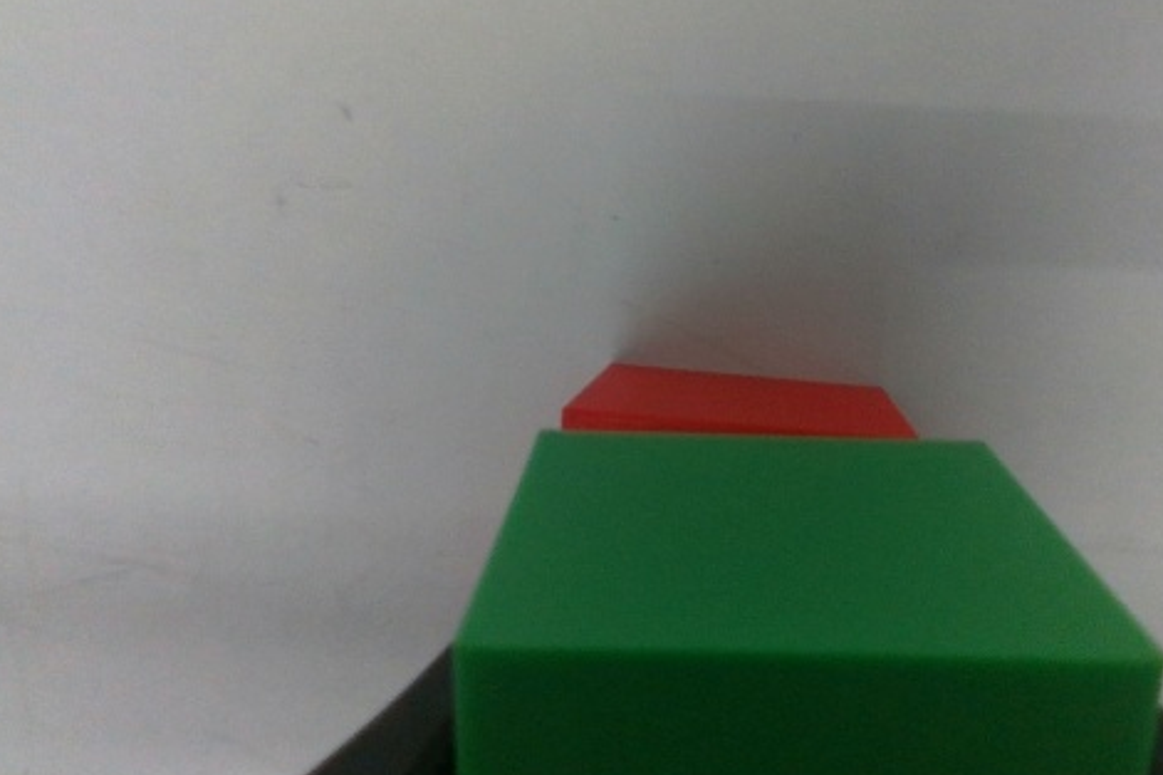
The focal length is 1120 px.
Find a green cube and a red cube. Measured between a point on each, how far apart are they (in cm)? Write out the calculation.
Green cube: pixel (802, 640), depth ≈ 9.7 cm
Red cube: pixel (738, 404), depth ≈ 18.5 cm
Offset across the image ≈ 2.1 cm
Depth offset = 18.5 − 9.7 = 8.8 cm
Total distance = √(offset across the image² + depth offset²) = √(2.1² + 8.8²) = 9.0 cm
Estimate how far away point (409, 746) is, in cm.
9.0
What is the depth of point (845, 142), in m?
0.194
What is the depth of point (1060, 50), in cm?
19.0
